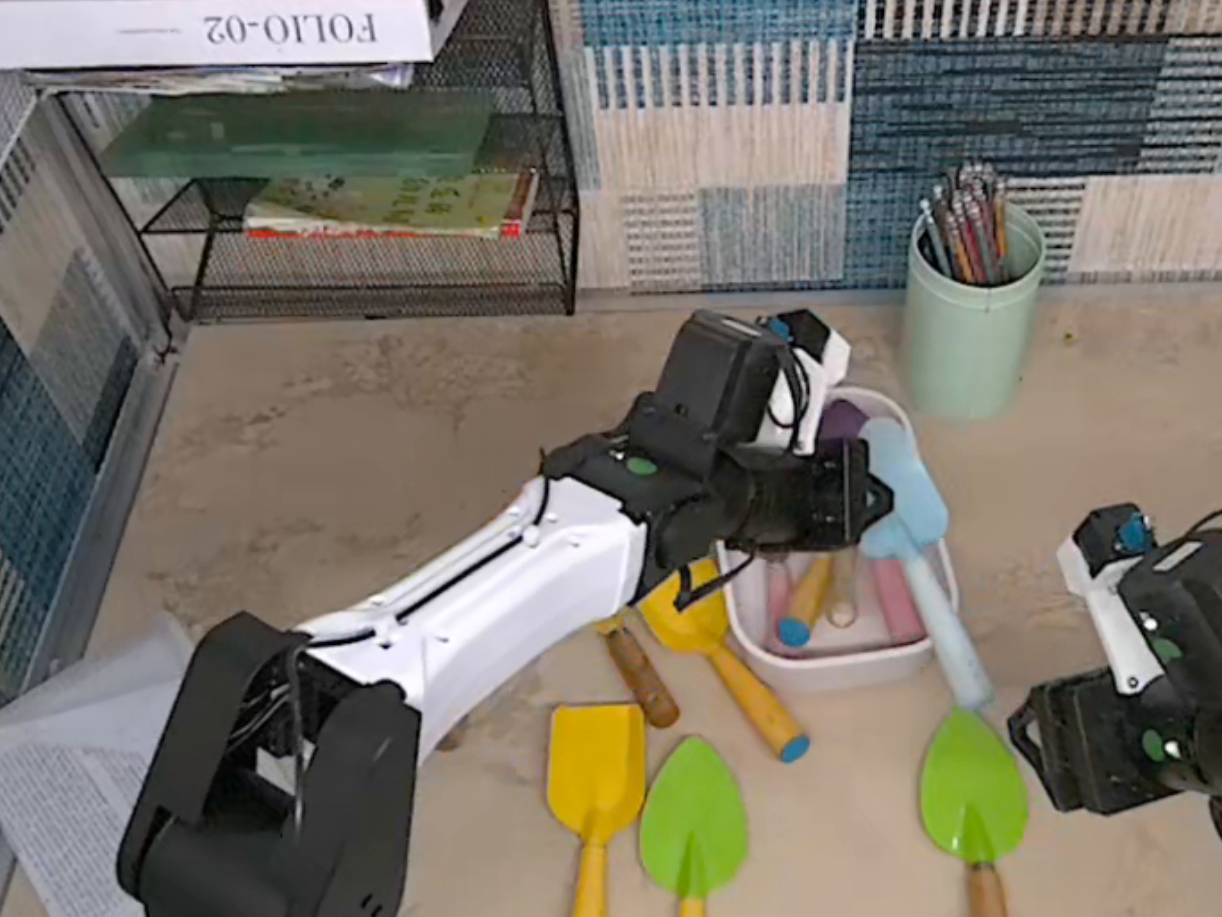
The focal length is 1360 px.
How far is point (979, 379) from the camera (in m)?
1.118
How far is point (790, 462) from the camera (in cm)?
81.0
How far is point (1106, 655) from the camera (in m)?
0.689
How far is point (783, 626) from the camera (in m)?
0.962
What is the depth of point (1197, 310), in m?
1.223
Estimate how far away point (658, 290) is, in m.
1.256
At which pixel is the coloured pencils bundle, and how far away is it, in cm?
(965, 213), 104.7 cm
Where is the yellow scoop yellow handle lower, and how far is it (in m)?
(595, 755), 0.935 m
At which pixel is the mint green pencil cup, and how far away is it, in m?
(963, 342), 1.090 m
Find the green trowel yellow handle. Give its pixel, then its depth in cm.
(694, 828), 91.8 cm
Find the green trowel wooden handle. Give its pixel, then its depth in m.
(970, 798), 0.932 m
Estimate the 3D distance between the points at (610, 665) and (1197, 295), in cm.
64.0
